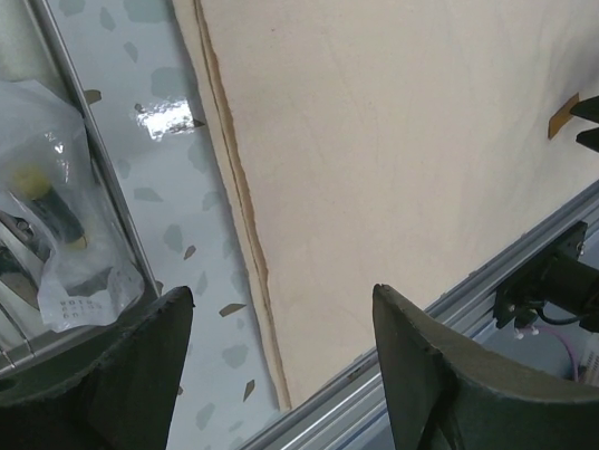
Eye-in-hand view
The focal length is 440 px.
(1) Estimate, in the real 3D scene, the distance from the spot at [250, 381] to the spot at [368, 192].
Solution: ~15.5 cm
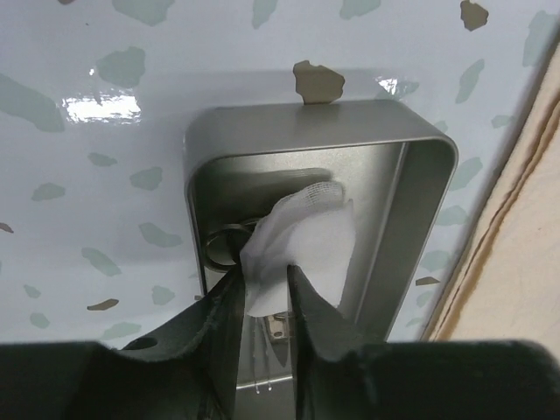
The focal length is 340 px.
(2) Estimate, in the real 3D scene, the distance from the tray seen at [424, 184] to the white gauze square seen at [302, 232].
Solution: ~4.9 cm
